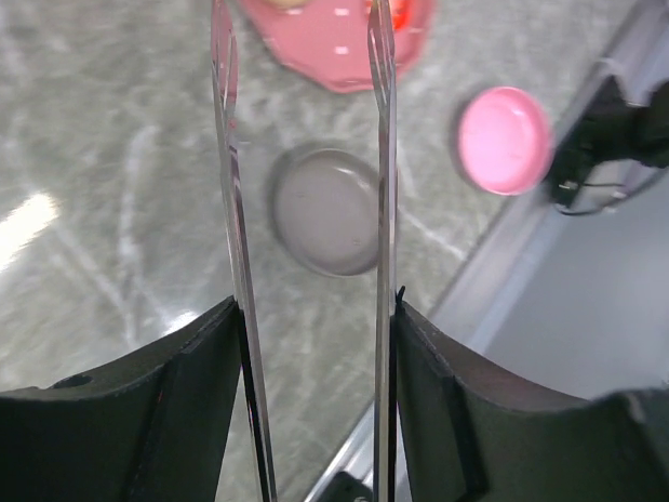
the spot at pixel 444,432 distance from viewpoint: 7.6 centimeters
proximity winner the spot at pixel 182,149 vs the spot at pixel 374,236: The spot at pixel 182,149
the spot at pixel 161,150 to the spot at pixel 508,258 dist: 39.5 centimeters
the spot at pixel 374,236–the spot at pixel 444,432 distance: 31.5 centimeters
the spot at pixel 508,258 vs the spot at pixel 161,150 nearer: The spot at pixel 161,150
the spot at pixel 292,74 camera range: 35.9 centimeters
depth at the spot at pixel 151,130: 30.9 centimeters
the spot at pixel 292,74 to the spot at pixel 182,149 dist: 11.5 centimeters
